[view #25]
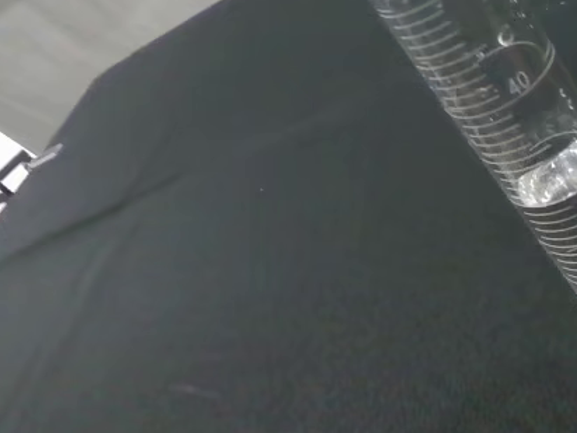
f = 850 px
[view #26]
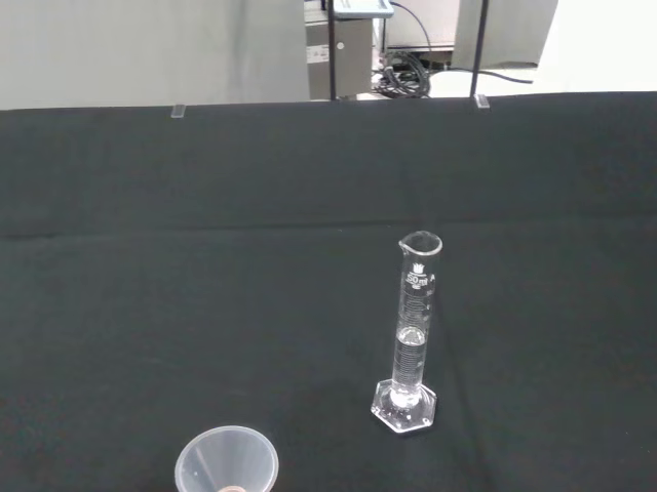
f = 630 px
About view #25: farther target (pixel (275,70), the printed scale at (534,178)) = Pixel (275,70).
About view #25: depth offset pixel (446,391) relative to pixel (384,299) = -0.06 m.
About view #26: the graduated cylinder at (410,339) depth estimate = 0.51 m.
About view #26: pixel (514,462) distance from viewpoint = 0.54 m.
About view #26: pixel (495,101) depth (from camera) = 1.05 m.
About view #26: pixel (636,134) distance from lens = 0.97 m.
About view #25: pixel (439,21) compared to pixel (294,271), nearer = Pixel (439,21).
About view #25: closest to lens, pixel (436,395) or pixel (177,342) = Pixel (436,395).
